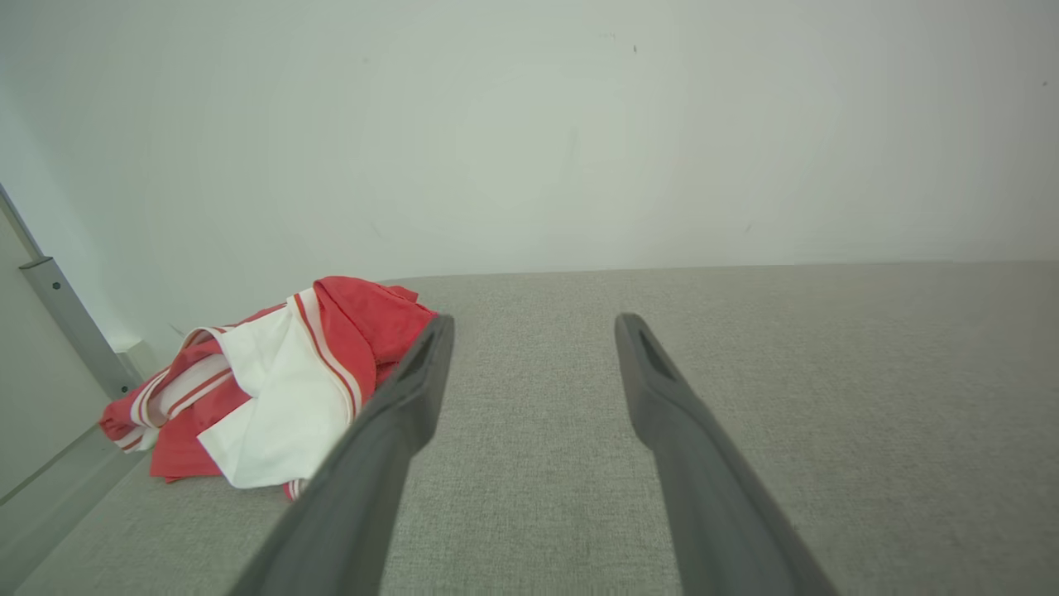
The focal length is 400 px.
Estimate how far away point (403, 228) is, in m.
0.652
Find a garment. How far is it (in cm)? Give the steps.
Position in the image: (244, 410)
Edge pixels: (182, 477), (334, 276)
Apparent span = sqrt((334 - 182)^2 + (477 - 276)^2) = 252 px
True span: about 16.9 cm
Depth = focal length * true span / apparent span = 400 * 16.9 / 252 = 26.8 cm
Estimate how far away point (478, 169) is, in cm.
60.4
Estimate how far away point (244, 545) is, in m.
0.217
